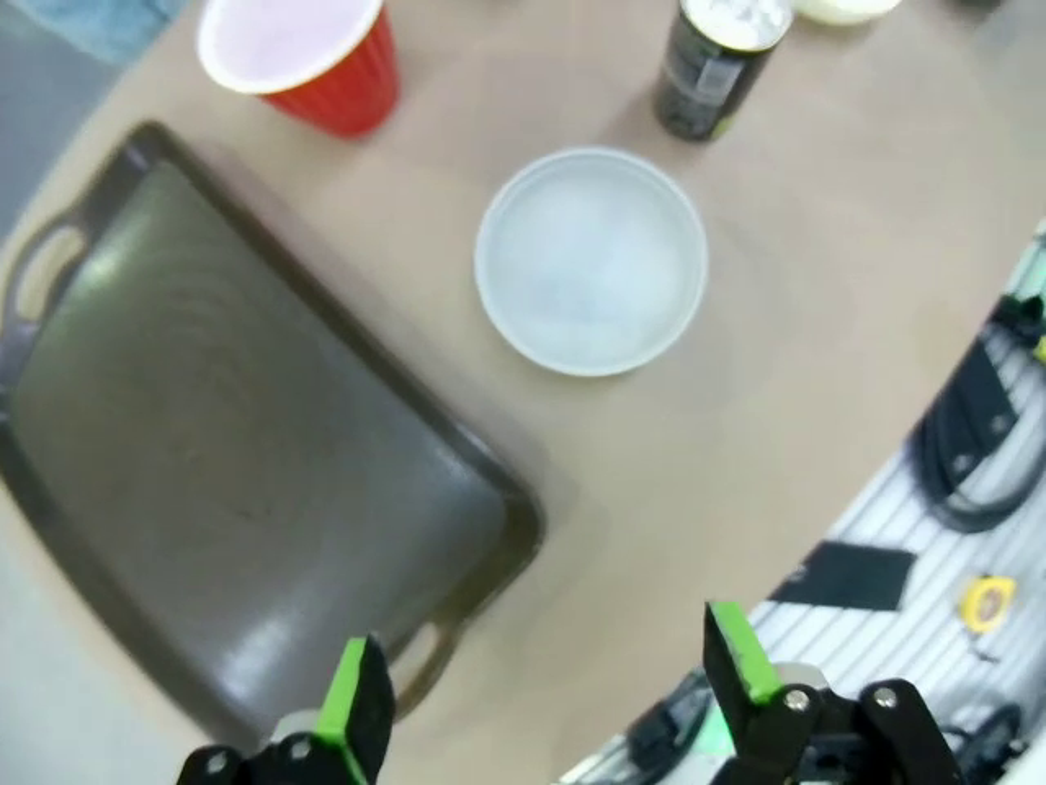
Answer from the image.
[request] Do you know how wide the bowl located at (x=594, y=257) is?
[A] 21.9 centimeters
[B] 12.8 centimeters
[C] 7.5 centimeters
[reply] [B] 12.8 centimeters
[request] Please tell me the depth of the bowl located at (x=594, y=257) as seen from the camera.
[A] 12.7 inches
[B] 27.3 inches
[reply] [A] 12.7 inches
